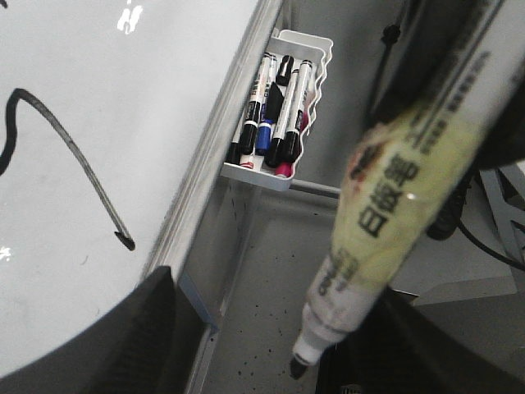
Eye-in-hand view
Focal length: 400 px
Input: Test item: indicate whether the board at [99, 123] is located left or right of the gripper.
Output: Left.
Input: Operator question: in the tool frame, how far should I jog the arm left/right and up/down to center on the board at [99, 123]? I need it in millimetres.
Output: Left 80 millimetres, up 27 millimetres.
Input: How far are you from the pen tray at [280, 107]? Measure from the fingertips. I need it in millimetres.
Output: About 383 millimetres.
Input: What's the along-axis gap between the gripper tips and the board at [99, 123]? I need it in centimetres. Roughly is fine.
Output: About 10 centimetres.
